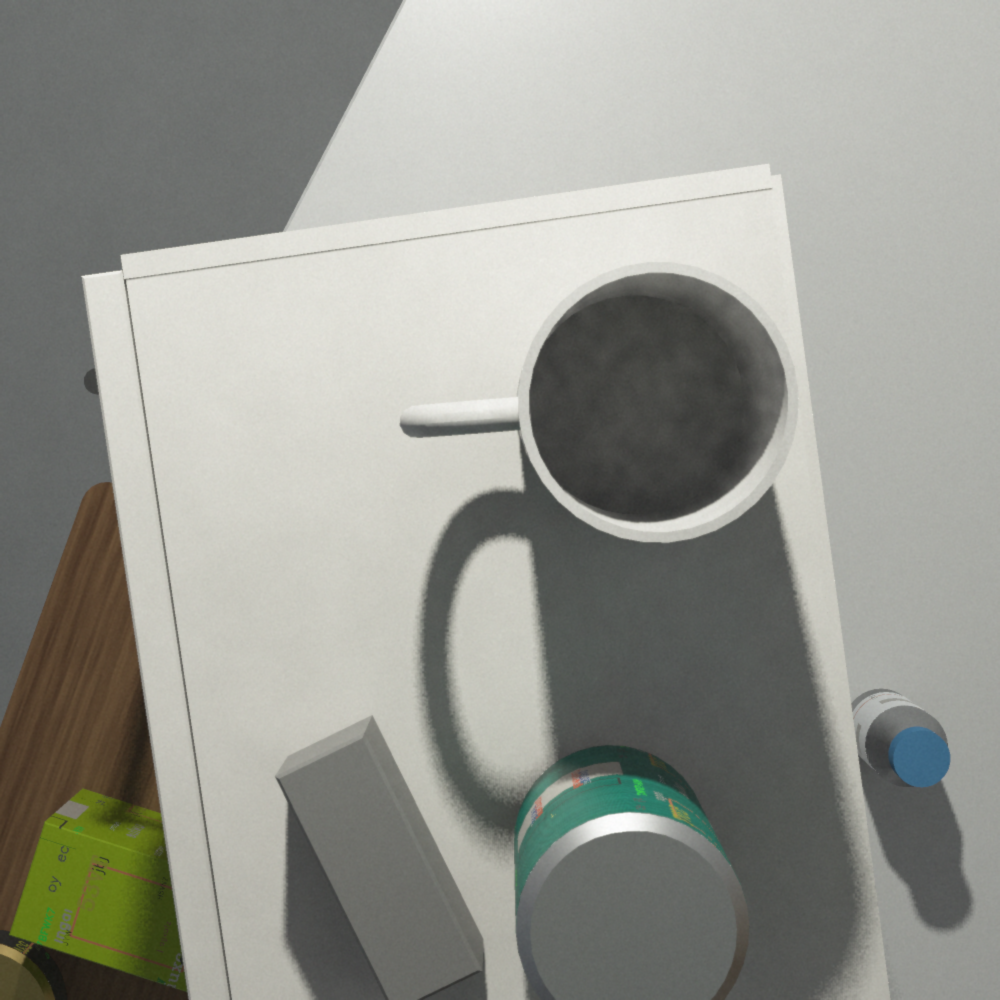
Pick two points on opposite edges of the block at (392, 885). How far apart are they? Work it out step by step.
Real size ≈ 8.9 cm
Edge pixels: (321, 740), (443, 988)
Apparent size = √((443 − 321)² + (988 − 740)²) = 276 px
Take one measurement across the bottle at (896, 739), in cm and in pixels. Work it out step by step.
Real size ≈ 4.2 cm
Edge pixels: (870, 766), (925, 711)
Apparent size = √((925 − 870)² + (766 − 711)²) = 78 px
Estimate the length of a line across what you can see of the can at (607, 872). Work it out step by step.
Real size ≈ 6.7 cm
Edge pixels: (514, 872), (734, 872)
Apparent size = 734 − 514 = 220 px
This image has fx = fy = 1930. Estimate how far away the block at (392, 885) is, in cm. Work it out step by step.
Distance from the camera = focal length × real size / apparent size = 1930 × 8.9 / 276 = 62.2 cm
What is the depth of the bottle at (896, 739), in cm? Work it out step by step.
Distance from the camera = focal length × real size / apparent size = 1930 × 4.2 / 78 = 103.9 cm
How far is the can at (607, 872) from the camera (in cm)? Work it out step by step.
Distance from the camera = focal length × real size / apparent size = 1930 × 6.7 / 220 = 58.8 cm
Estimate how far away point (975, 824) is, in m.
1.126
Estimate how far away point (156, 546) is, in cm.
66.1
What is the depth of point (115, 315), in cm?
65.7
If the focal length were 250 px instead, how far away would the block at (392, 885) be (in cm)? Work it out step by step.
Distance from the camera = focal length × real size / apparent size = 250 × 8.9 / 276 = 8.1 cm
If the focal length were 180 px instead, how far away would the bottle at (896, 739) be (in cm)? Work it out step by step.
Distance from the camera = focal length × real size / apparent size = 180 × 4.2 / 78 = 9.7 cm
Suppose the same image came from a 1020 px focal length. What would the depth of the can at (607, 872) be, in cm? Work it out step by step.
Distance from the camera = focal length × real size / apparent size = 1020 × 6.7 / 220 = 31.1 cm
